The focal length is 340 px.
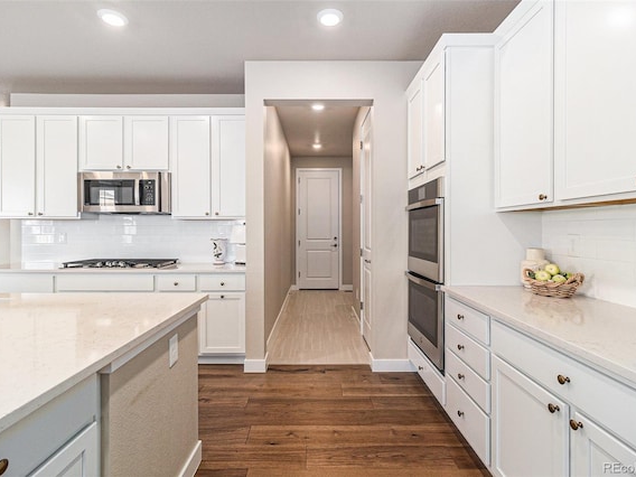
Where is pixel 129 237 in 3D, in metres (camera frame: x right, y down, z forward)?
(-2.01, -0.01, 3.66)

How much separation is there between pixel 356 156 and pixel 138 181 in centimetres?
265

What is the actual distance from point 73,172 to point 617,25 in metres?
4.06

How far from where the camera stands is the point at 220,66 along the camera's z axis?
3.10m

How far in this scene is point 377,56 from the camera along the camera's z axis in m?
2.90

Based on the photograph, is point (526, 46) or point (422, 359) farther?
point (422, 359)

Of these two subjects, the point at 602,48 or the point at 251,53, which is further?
the point at 251,53

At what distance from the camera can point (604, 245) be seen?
5.62 ft

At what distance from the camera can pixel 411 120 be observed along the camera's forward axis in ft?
9.25

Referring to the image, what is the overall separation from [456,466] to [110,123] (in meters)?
3.86

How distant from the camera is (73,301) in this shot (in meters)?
1.54

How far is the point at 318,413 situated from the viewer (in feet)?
7.59

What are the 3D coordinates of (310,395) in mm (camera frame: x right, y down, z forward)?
(-54, 1169, 2557)

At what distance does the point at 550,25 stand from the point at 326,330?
3458 millimetres

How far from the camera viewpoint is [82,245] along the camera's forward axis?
12.0 feet

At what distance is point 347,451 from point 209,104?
11.4 feet

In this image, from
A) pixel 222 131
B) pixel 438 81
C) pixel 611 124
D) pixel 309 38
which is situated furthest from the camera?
pixel 222 131

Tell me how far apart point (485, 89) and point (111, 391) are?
2427 mm

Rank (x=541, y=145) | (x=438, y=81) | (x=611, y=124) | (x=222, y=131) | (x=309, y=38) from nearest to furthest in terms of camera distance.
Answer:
(x=611, y=124) → (x=541, y=145) → (x=438, y=81) → (x=309, y=38) → (x=222, y=131)

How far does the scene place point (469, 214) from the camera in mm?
2146

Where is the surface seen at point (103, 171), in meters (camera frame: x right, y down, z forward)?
(-2.08, -0.65, 3.33)

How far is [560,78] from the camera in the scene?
5.21ft

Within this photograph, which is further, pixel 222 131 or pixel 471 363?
pixel 222 131
